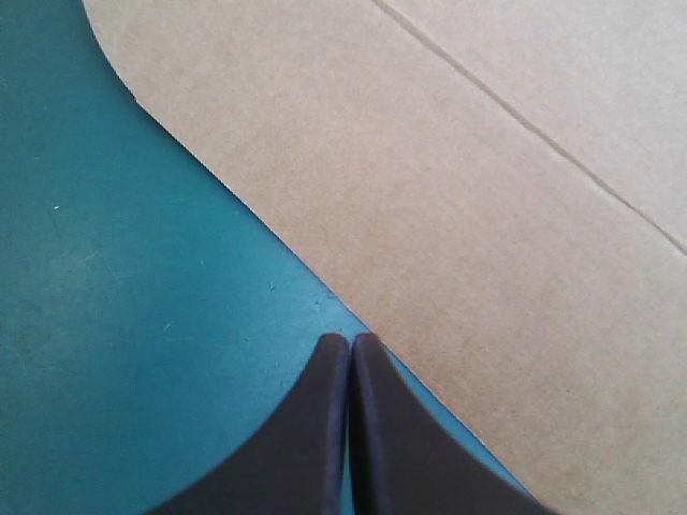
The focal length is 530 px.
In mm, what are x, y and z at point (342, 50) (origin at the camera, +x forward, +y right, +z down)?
(242, 0, -83)

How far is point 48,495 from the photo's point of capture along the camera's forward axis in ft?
0.690

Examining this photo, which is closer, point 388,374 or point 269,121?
point 388,374

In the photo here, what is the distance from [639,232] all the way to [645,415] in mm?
70

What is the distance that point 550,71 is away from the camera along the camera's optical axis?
0.231 metres

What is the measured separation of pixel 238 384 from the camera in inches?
8.45

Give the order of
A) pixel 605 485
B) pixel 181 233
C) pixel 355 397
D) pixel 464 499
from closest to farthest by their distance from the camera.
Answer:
pixel 464 499, pixel 355 397, pixel 605 485, pixel 181 233

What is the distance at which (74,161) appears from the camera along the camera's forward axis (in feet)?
0.794

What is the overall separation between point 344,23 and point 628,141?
0.437 ft

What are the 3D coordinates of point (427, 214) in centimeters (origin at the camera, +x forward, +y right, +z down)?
(22.3, 3.6, -0.8)

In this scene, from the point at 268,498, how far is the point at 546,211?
0.612ft

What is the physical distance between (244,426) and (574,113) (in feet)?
0.616

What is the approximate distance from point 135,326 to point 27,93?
0.125 meters

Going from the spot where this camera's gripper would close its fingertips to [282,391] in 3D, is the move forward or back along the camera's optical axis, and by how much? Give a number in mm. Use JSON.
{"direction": "forward", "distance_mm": 90}

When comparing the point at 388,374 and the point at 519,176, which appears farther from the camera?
the point at 519,176

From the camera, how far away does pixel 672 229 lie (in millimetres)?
213

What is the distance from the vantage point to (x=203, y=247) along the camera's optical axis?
8.98 inches

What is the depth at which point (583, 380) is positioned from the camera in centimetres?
20.4

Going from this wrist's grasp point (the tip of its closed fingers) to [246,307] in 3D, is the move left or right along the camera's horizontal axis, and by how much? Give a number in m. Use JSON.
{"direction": "left", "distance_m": 0.041}

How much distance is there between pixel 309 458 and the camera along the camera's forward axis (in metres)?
0.072

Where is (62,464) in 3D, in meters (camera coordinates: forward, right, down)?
(0.213, -0.111, 0.092)

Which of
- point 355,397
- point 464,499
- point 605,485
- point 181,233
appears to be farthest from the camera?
point 181,233

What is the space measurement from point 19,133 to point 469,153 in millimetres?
205

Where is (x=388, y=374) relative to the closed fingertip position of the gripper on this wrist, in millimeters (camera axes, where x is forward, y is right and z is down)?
(-24, 7, -6)

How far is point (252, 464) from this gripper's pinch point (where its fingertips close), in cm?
5.4

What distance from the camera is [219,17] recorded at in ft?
0.823

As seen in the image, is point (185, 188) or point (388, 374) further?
point (185, 188)
